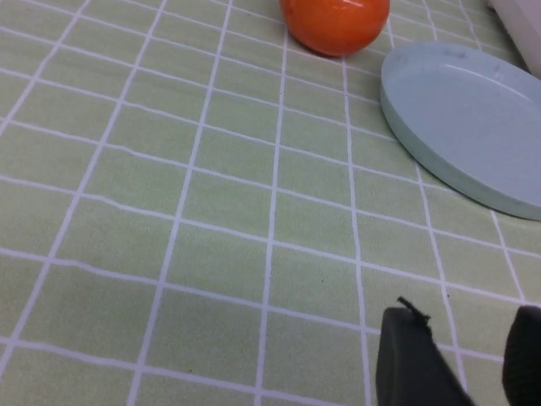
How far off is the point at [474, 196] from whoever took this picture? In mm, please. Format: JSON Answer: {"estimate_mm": 336}
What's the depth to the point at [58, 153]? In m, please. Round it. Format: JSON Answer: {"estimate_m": 0.27}
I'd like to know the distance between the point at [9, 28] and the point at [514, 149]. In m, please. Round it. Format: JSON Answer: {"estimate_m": 0.35}
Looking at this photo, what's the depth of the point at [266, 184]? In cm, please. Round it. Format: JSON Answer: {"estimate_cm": 30}
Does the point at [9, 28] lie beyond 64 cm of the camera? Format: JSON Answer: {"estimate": false}
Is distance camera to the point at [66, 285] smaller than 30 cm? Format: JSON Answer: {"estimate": true}
